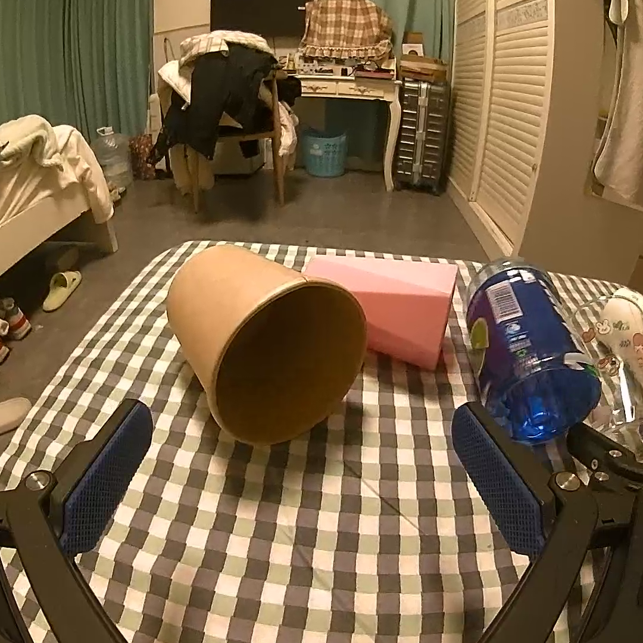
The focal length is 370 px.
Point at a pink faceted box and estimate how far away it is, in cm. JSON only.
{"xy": [404, 309], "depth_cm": 20.3}
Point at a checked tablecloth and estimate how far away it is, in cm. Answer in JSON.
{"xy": [315, 535], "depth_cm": 13.8}
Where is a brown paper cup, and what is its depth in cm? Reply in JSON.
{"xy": [264, 342], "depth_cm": 22.8}
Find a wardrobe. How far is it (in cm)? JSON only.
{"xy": [505, 71], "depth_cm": 122.1}
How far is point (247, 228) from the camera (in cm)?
166.2
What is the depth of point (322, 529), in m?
0.14
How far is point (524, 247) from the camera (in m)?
1.11
